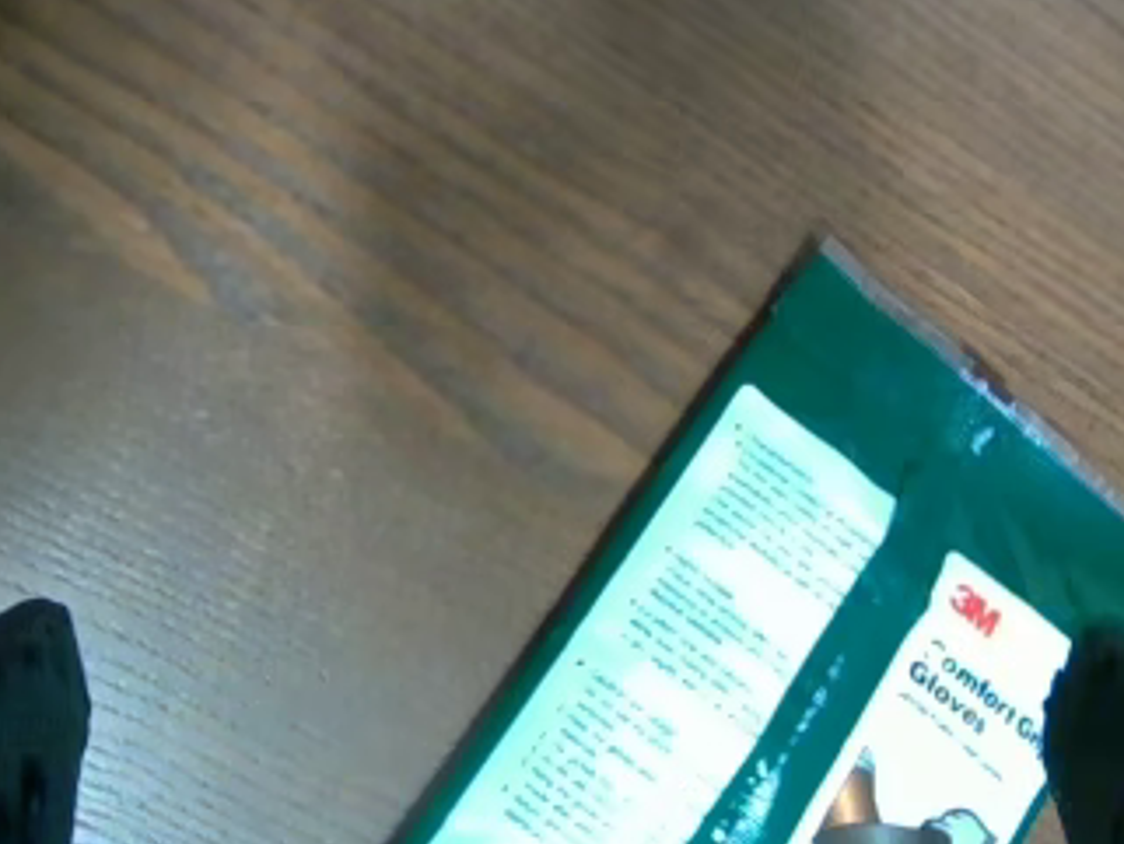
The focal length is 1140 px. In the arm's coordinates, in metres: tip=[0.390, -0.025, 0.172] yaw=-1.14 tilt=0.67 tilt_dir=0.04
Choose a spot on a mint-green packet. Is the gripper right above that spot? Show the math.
Mint-green packet: pixel (751, 744)
Going straight down, the gripper lands at: (351, 542)
Error right in the image ≈ 0.092 m
Error up in the image ≈ -0.047 m
Image right, in the arm's axes = (cos(yaw), sin(yaw)) = (cos(-1.14), sin(-1.14)) = (0.418, -0.909)
Image up, in the arm's axes = (-sin(yaw), cos(yaw)) = (0.909, 0.418)
Move = error right × image right + error up × image up = 0.092 × (0.418, -0.909) + (-0.047) × (0.909, 0.418) = (-0.004, -0.103) m
Target = tip + move = (0.390, -0.025) + (-0.004, -0.103) = (0.386, -0.128) m
Distance to move = √((-0.004)² + (-0.103)²) = 0.103 m
Lined up (within 0.02 m)? 0.103 ≥ 0.02, so no
